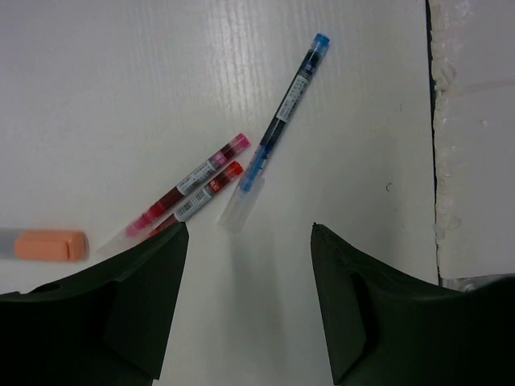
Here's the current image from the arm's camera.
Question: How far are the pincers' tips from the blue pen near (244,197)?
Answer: 3.0 inches

